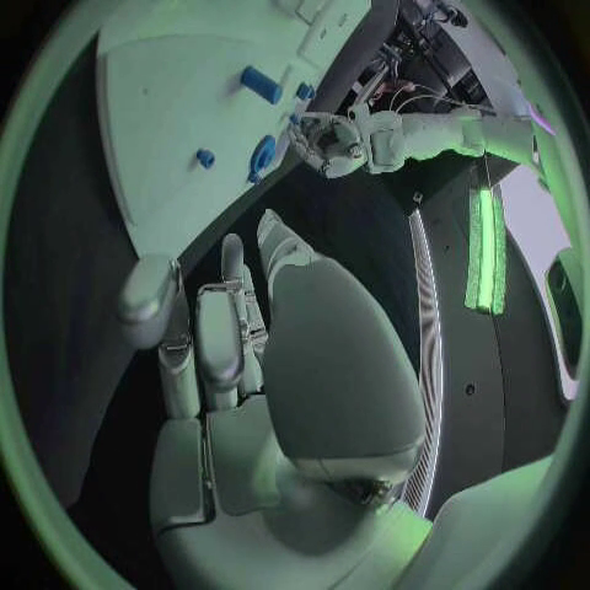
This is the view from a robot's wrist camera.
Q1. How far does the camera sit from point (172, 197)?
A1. Approx. 136mm

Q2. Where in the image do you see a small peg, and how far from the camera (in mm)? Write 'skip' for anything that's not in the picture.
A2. (205, 159), 127mm

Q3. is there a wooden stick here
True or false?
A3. False

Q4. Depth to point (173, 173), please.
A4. Approx. 117mm

